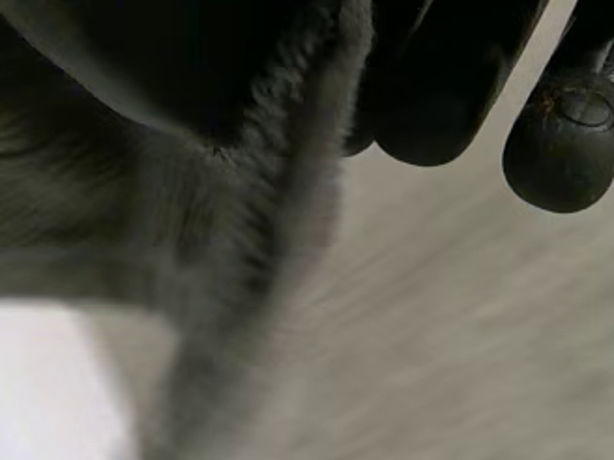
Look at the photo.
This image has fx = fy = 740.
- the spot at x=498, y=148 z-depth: 0.712 m
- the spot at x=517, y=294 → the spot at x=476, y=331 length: 0.051 m
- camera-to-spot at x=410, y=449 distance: 0.676 m
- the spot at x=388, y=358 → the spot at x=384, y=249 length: 0.105 m
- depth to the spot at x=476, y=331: 0.681 m
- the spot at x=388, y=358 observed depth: 0.701 m
